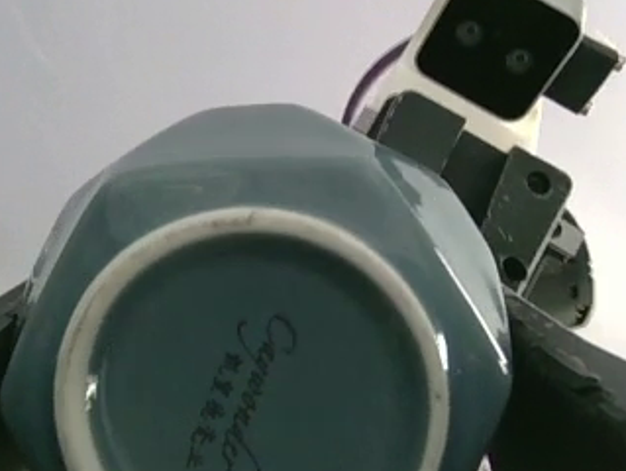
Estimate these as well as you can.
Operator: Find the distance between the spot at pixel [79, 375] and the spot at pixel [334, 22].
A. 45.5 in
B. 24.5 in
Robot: B. 24.5 in
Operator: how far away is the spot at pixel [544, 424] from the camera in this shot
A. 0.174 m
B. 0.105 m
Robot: B. 0.105 m
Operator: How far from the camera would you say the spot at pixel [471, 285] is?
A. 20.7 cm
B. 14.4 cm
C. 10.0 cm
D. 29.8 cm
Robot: C. 10.0 cm
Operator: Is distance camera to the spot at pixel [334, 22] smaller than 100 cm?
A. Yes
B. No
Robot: A. Yes
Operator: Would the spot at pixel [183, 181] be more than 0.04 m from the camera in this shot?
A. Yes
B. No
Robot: A. Yes
